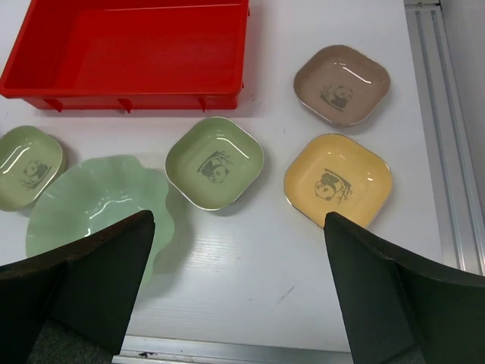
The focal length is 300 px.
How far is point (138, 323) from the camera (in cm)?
44.4
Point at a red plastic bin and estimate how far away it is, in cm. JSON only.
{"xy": [85, 54], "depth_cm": 61.4}
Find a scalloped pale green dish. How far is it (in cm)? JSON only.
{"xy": [101, 191], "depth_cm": 50.2}
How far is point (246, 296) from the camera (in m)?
0.44
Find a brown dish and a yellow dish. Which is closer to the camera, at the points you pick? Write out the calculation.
Brown dish: pixel (341, 83), depth ≈ 53.7 cm
Yellow dish: pixel (337, 176), depth ≈ 48.4 cm
Depths: 48.4 < 53.7
Answer: yellow dish
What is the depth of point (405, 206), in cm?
46.1
